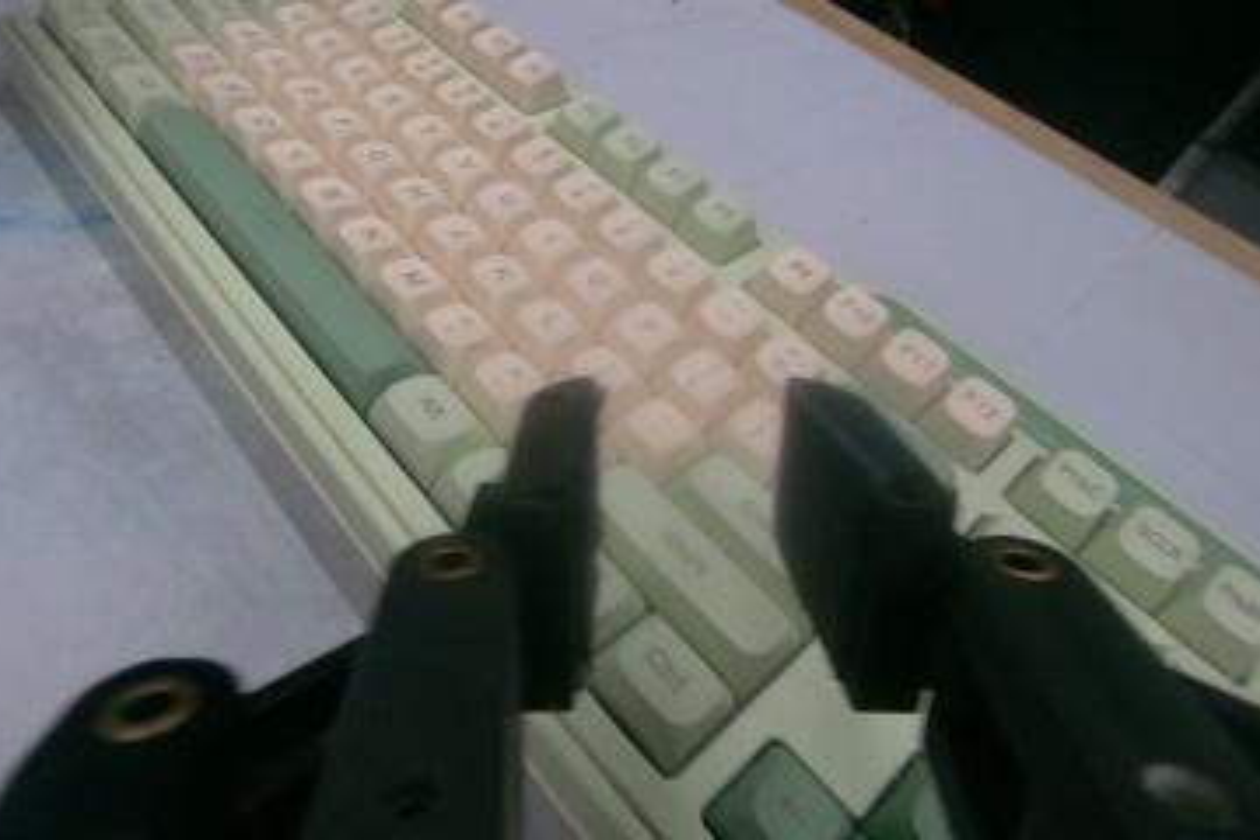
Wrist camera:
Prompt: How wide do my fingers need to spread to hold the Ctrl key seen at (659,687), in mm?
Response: 21 millimeters

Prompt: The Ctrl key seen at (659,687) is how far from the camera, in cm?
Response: 12.8 centimeters

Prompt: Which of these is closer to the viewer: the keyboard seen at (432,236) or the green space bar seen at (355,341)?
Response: the green space bar

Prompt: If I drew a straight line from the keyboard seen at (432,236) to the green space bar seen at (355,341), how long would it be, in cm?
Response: 4.0 centimeters

